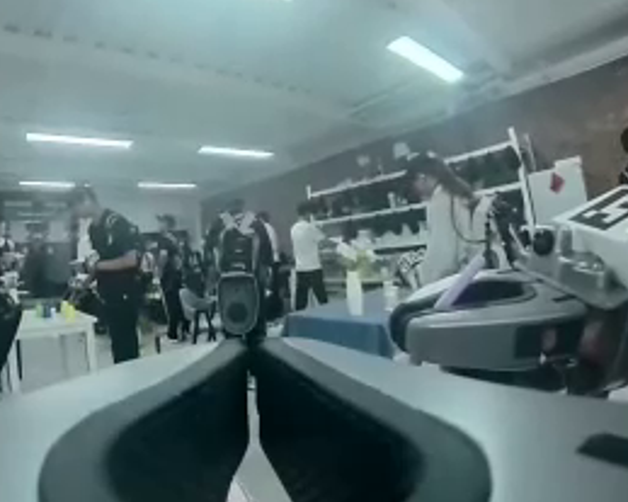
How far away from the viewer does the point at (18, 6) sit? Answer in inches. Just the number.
61.7
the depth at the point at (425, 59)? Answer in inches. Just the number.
110.1
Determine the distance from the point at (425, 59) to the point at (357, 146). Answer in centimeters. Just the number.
211.6
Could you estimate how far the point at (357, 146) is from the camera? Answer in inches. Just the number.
191.9
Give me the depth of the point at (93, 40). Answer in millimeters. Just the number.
2196
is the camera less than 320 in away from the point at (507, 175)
yes
